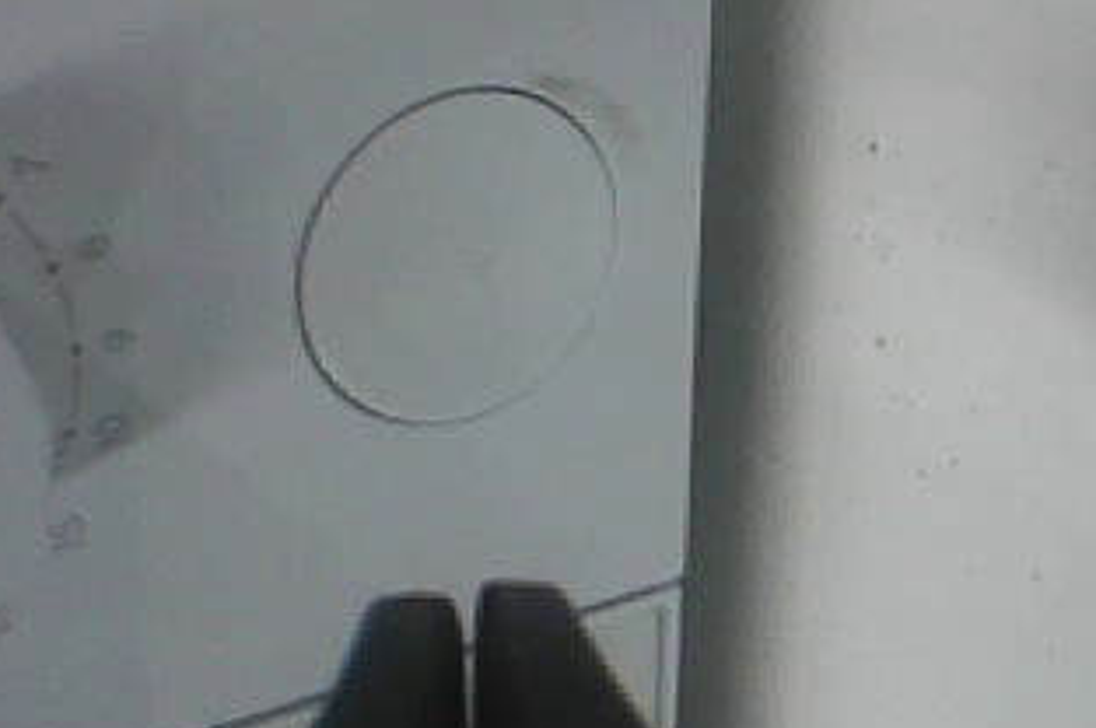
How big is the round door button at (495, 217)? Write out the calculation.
Real span ≈ 3.6 cm
Edges: (327, 386), (587, 126)
Apparent span = √((587 − 327)² + (386 − 126)²) = 368 px
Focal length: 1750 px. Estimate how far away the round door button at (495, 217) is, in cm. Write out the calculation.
Depth = focal length × real span / apparent span = 1750 × 3.6 / 368 = 17.1 cm
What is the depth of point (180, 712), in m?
0.175
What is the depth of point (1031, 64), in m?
0.161
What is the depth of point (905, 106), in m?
0.177
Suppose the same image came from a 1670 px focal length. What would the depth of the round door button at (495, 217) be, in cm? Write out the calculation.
Depth = focal length × real span / apparent span = 1670 × 3.6 / 368 = 16.3 cm
